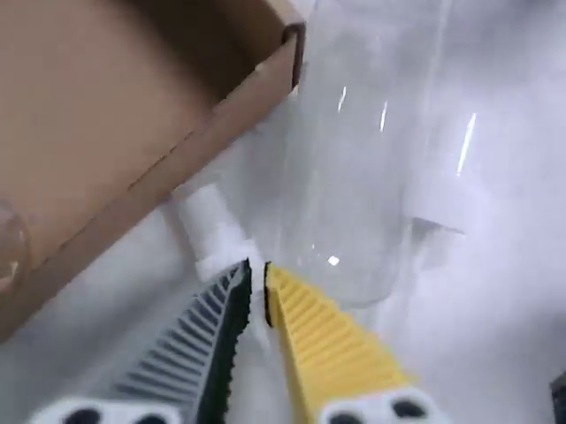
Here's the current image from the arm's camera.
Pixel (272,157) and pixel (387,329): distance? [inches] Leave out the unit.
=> 3.0
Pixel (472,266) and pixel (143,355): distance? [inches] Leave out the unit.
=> 4.7
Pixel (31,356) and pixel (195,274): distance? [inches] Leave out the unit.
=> 2.6
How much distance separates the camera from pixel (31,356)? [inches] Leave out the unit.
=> 5.7
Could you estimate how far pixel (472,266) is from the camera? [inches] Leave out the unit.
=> 5.9
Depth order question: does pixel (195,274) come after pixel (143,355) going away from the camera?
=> Yep
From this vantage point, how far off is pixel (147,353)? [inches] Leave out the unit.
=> 3.5
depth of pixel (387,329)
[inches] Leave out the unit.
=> 5.8
